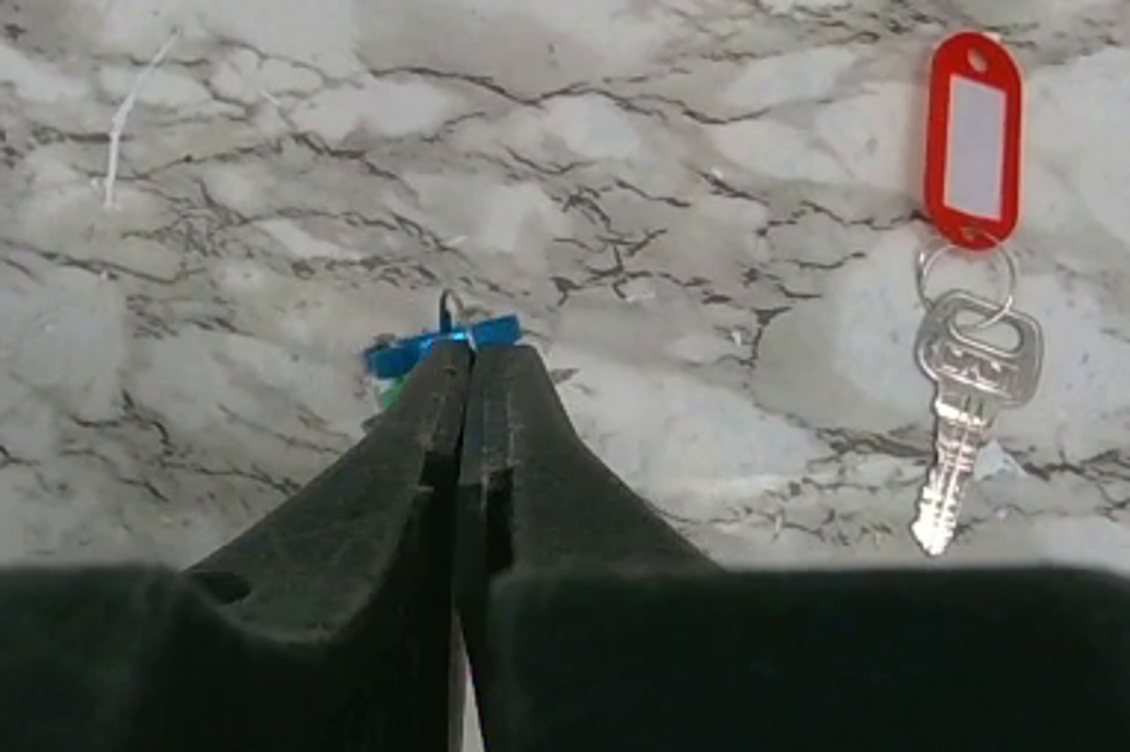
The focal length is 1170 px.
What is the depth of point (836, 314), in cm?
23.9
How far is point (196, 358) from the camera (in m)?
0.237
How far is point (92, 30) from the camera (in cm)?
25.6
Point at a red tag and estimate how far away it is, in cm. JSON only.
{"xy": [975, 125], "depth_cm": 24.6}
